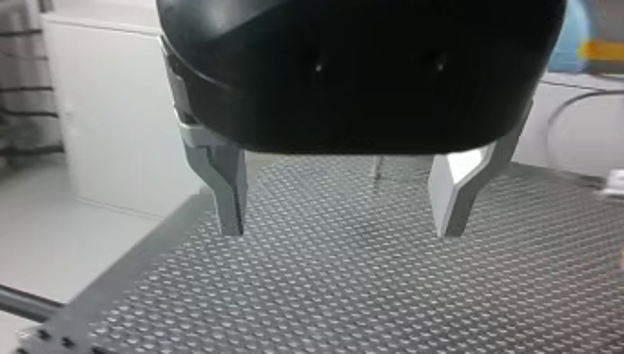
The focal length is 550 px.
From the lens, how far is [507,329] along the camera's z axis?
2.062 feet

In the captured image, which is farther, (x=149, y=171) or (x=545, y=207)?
(x=149, y=171)

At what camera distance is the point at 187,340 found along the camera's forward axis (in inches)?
23.01

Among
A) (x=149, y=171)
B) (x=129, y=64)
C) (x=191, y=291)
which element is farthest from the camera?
(x=149, y=171)

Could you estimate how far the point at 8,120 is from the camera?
224.2cm

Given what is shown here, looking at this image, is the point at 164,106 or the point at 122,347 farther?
the point at 164,106

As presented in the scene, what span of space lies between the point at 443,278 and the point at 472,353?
128 millimetres

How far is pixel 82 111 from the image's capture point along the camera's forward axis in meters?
1.913

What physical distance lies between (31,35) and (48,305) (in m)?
1.762

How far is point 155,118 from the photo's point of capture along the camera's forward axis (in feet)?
6.027

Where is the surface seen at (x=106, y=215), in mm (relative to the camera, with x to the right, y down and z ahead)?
(-770, 143, 2045)

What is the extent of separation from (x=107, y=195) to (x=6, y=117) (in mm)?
596

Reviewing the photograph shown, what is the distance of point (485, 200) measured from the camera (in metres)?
0.894

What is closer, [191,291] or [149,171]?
[191,291]

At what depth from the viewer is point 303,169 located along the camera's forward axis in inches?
37.81

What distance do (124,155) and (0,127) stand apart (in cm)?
66.9

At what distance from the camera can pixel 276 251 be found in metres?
0.738

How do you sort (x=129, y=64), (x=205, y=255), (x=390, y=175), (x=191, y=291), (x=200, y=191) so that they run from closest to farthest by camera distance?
(x=191, y=291), (x=205, y=255), (x=200, y=191), (x=390, y=175), (x=129, y=64)

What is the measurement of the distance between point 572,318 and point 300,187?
0.436 metres

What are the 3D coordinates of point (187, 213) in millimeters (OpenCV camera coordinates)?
(-185, 54, 813)

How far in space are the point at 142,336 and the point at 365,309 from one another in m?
0.253

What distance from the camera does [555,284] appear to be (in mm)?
707

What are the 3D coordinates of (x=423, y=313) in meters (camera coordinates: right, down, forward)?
(0.131, 0.160, 0.644)
